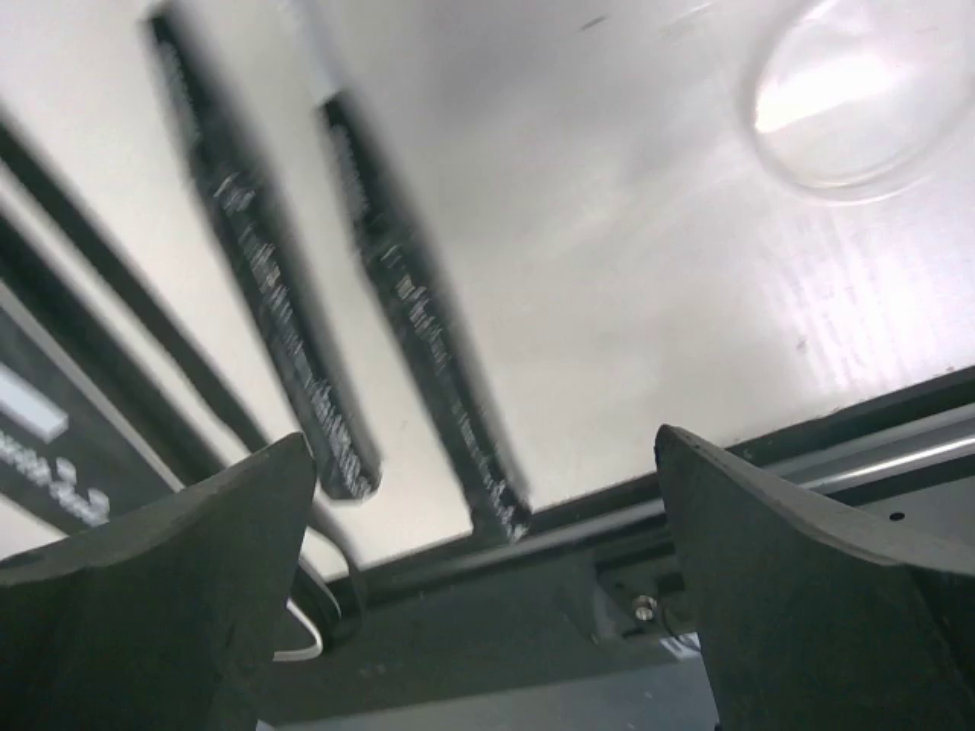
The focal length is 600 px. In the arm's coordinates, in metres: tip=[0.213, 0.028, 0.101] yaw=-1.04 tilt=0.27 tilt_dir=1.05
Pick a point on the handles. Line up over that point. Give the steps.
Handles: pixel (419, 305)
Where the gripper would land: (520, 269)
Error right in the image ≈ -0.036 m
Error up in the image ≈ -0.008 m
Image right, in the arm's axes = (cos(yaw), sin(yaw)) = (cos(-1.04), sin(-1.04)) = (0.506, -0.862)
Image up, in the arm's axes = (-sin(yaw), cos(yaw)) = (0.862, 0.506)
Move = error right × image right + error up × image up = -0.036 × (0.506, -0.862) + (-0.008) × (0.862, 0.506) = (-0.025, 0.027) m
New position = tip + move = (0.213, 0.028) + (-0.025, 0.027) = (0.188, 0.055) m
Distance to move = √((-0.025)² + 0.027²) = 0.037 m
Already lined up (within 0.02 m)? 0.037 ≥ 0.02, so no
